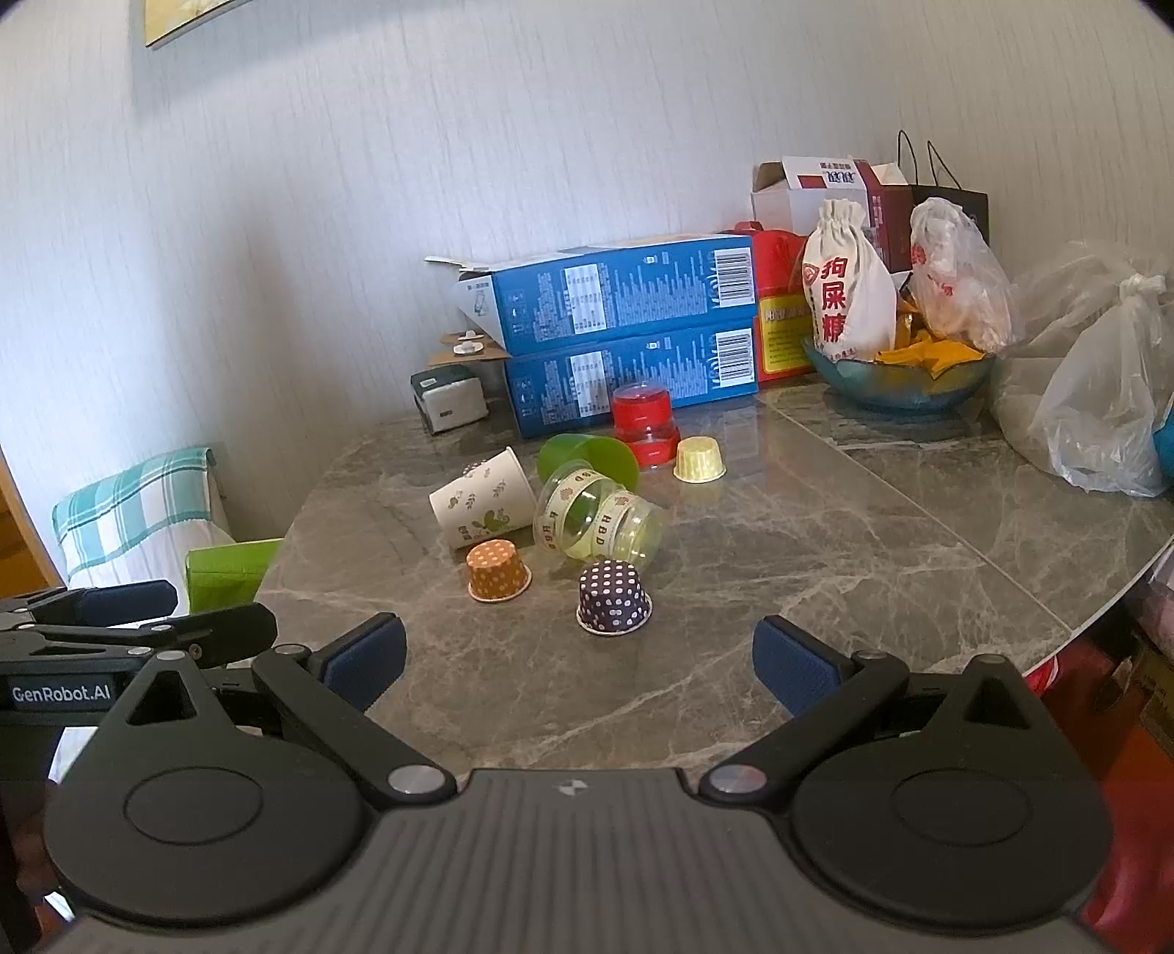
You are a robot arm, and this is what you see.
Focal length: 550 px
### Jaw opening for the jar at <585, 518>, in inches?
2.4 inches

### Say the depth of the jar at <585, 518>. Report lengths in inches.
15.2 inches

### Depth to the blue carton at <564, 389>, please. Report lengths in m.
0.654 meters

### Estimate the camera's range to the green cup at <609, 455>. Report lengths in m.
0.459 meters

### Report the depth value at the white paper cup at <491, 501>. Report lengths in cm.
44.6 centimeters

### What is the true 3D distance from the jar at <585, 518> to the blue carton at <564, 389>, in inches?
12.0 inches

